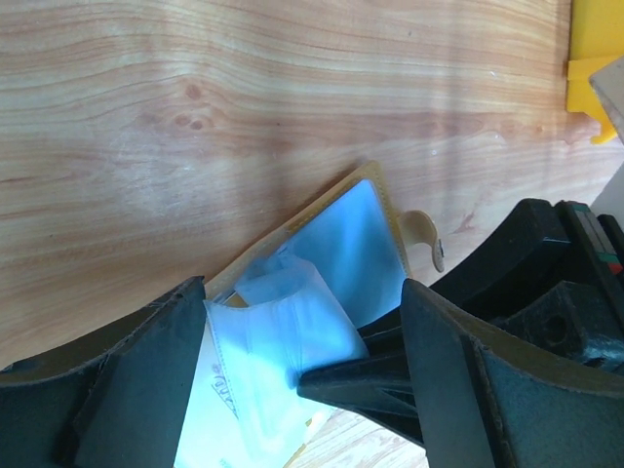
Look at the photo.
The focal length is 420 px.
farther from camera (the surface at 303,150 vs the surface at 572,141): the surface at 572,141
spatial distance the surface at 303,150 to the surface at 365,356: 9 cm
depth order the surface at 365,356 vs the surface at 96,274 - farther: the surface at 365,356
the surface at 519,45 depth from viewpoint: 28 cm
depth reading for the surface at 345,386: 16 cm
